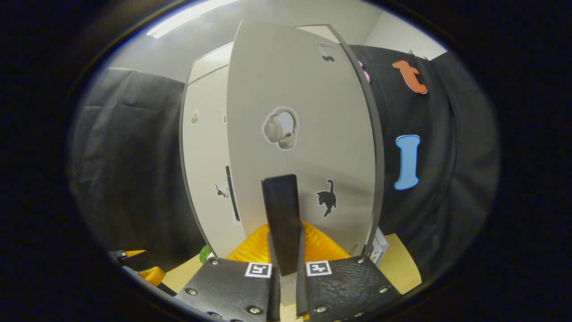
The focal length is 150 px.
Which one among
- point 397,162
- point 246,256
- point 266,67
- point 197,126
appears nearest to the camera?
point 246,256

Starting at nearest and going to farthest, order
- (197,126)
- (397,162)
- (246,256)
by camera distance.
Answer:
(246,256) → (197,126) → (397,162)

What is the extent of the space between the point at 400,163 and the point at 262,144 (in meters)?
0.73

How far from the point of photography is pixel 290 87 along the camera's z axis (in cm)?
13.3

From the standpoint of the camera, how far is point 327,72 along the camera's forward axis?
145mm

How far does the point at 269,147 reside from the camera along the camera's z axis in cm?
13.2

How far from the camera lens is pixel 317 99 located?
142 mm

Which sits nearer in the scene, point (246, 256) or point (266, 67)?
point (246, 256)

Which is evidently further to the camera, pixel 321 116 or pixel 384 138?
pixel 384 138

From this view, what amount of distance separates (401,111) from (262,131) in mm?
756

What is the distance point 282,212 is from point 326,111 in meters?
0.13

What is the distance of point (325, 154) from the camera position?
0.15 meters

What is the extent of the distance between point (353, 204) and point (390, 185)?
62.5 cm

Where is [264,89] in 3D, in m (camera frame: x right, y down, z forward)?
(-0.023, -0.086, 0.126)

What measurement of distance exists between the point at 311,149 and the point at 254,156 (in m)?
0.06

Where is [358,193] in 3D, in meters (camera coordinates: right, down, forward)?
(0.091, 0.042, 0.163)

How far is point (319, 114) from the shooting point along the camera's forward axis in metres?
0.14

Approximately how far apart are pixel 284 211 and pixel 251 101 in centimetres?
11.8

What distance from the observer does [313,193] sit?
14.9 cm

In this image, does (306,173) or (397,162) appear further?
(397,162)

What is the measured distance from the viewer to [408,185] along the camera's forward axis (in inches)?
21.61

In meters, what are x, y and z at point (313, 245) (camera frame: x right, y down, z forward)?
(0.020, 0.070, 0.091)

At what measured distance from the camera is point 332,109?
0.15m
